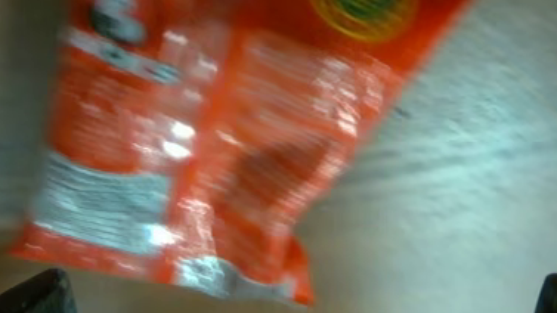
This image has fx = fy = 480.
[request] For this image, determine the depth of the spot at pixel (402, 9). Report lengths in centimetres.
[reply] 12.2
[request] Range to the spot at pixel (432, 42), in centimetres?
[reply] 12.8
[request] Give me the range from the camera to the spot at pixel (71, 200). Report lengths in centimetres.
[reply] 14.3
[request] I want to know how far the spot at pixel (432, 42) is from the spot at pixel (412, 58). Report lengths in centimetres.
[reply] 0.7
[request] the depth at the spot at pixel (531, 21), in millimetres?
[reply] 154
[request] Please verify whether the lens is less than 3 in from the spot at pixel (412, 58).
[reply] No.
